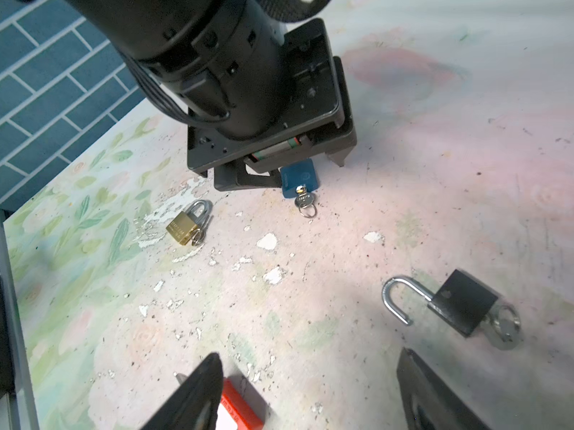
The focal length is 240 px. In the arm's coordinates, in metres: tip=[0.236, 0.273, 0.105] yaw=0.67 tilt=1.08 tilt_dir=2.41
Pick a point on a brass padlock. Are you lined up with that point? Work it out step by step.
Brass padlock: pixel (187, 226)
Spot straight below the gripper: (344, 378)
Error right in the picture ~ -0.163 m
Error up in the picture ~ 0.141 m
Picture right, in the arm's axes = (cos(yaw), sin(yaw)) = (cos(0.67), sin(0.67)) = (0.784, 0.621)
Picture up, in the arm's axes = (-sin(yaw), cos(yaw)) = (-0.621, 0.784)
Move = error right * picture right + error up * picture up = -0.163 * (0.784, 0.621) + 0.141 * (-0.621, 0.784) = (-0.215, 0.009) m
Goal = tip + move = (0.236, 0.273) + (-0.215, 0.009) = (0.021, 0.282) m
Length of the move = sqrt((-0.215)**2 + 0.009**2) = 0.215 m
Lined up (within 0.02 m)? 0.215 >= 0.02, so no
